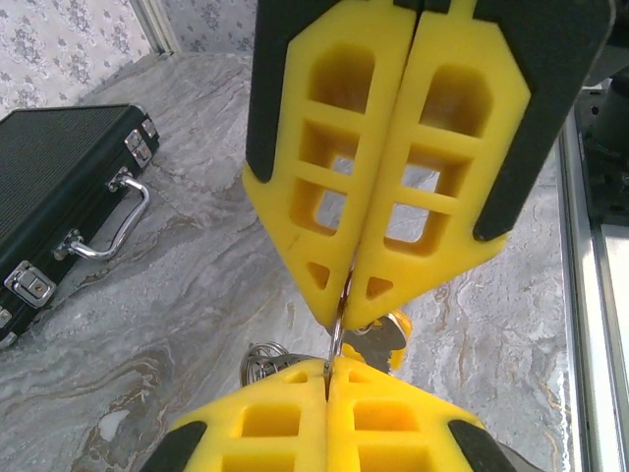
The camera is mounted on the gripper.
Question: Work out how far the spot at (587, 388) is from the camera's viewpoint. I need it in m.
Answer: The spot at (587, 388) sits about 0.239 meters away.

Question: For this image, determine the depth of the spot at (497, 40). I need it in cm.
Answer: Maybe 5.8 centimeters.

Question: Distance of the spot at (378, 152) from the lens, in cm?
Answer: It's about 6.9 centimeters away.

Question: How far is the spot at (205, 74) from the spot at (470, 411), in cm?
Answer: Roughly 62.0 centimeters in a straight line.

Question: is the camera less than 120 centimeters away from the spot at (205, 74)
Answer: yes

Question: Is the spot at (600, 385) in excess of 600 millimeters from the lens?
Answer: no

